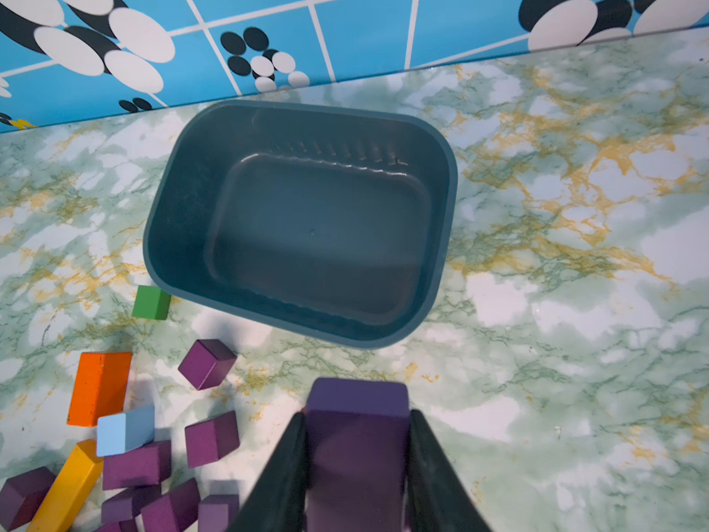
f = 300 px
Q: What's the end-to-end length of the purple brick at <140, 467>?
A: Roughly 5.8 centimetres.
